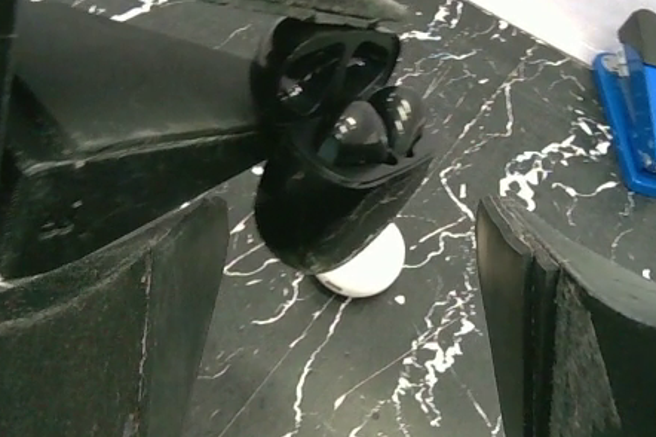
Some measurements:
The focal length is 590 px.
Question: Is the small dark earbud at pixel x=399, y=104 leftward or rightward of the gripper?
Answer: Right

